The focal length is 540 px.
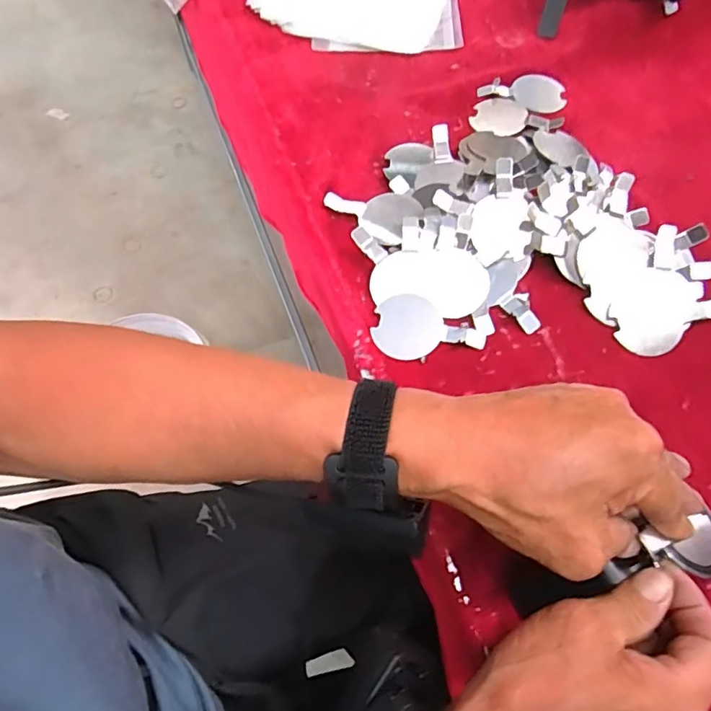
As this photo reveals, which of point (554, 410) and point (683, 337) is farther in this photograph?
point (683, 337)

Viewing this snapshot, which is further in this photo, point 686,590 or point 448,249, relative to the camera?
point 448,249

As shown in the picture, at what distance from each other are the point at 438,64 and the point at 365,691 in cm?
56.5

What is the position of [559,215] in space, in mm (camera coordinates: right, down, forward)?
(164, -112, 433)

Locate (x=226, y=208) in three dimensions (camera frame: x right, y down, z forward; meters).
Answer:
(-0.338, -0.383, 1.410)

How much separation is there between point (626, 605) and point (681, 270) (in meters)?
0.269

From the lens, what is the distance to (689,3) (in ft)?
1.969

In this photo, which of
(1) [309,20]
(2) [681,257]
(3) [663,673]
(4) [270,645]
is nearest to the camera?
(3) [663,673]

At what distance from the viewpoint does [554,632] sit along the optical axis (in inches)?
10.10

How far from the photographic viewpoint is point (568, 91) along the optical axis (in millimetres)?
542

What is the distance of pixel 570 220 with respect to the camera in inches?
16.95

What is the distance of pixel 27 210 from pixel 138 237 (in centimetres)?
32.8

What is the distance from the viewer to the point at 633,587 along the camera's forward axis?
0.927 feet

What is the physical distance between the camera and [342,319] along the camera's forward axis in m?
0.421

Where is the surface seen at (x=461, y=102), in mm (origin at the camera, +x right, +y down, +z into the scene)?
(106, -251, 536)

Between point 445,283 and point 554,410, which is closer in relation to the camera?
point 554,410

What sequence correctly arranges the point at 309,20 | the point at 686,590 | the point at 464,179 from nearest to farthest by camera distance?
the point at 686,590 < the point at 464,179 < the point at 309,20

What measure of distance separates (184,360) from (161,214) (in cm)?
130.5

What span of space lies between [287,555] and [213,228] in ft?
3.615

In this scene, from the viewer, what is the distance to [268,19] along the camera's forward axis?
1.991ft

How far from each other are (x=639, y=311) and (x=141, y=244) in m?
1.279

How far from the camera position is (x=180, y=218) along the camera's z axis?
142.2 centimetres

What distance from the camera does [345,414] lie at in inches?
10.28
